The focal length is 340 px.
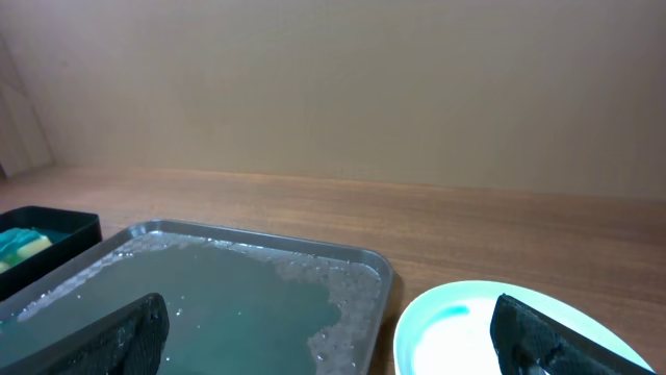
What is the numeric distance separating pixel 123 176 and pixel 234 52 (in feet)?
1.30

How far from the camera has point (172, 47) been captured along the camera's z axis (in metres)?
0.65

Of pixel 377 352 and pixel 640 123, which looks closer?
pixel 377 352

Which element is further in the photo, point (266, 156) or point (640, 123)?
point (266, 156)

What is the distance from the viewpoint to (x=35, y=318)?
0.36 meters

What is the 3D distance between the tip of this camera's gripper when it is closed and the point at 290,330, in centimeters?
25.8

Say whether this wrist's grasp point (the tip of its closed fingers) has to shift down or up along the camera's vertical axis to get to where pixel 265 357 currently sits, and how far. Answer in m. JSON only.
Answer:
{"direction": "down", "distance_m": 0.119}

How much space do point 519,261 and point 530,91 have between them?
26.5 centimetres

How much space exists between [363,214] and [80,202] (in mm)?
545

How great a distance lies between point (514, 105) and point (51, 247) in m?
0.68

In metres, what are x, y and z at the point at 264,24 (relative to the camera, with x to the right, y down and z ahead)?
(-0.113, -0.279, 0.581)

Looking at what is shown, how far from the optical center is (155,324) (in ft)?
0.29

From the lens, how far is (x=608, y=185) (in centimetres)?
52.8

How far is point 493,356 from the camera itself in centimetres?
28.3

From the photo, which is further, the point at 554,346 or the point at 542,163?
the point at 542,163

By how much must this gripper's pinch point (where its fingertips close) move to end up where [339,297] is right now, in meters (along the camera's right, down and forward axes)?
(0.011, 0.085, 0.269)

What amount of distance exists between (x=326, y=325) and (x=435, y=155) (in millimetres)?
371

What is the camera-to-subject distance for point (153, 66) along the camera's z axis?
68.2 cm

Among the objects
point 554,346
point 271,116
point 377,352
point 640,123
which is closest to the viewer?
point 554,346

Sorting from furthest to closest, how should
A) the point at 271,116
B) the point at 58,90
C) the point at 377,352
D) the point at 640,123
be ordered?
the point at 58,90
the point at 271,116
the point at 640,123
the point at 377,352

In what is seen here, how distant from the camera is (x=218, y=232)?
48.9 cm

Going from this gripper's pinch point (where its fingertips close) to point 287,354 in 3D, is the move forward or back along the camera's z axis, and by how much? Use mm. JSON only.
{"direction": "forward", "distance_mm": 207}

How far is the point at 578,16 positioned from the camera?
0.45 metres

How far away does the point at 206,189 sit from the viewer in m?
0.66

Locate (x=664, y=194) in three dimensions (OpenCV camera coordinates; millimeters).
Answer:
(510, 12, 510)

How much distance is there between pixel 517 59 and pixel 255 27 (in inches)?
16.83

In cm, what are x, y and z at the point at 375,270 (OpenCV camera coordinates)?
(5.4, 10.0, 40.1)
